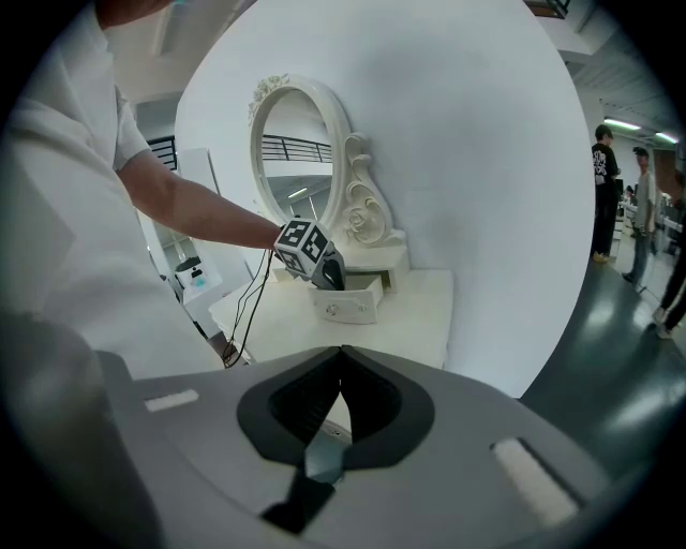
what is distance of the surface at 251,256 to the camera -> In camera coordinates, the surface at 251,256 has a depth of 118.4 cm.
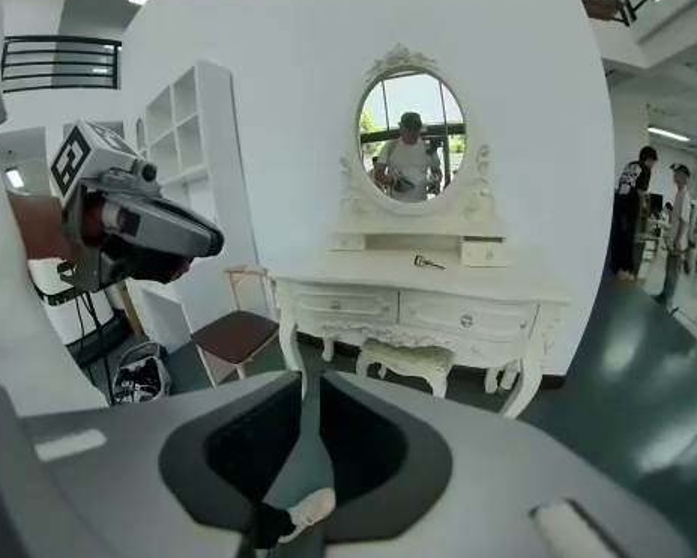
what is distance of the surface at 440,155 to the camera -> In camera coordinates, the surface at 440,155 has a depth of 61.2 cm.
